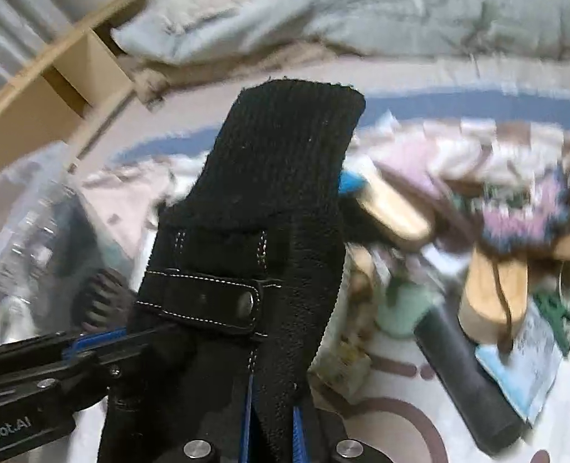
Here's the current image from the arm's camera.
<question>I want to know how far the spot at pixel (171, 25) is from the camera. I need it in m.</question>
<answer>Approximately 0.669 m.</answer>
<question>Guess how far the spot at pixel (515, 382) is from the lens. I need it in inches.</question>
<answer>6.3 in or so.</answer>
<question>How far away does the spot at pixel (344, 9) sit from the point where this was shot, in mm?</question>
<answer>The camera is 521 mm from the spot at pixel (344, 9).</answer>
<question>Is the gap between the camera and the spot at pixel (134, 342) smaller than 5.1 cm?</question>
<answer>Nope.</answer>
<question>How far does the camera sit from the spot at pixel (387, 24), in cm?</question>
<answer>Looks like 50.0 cm.</answer>
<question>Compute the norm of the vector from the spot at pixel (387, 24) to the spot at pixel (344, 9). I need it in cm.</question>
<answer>Around 8.2 cm, point to point.</answer>
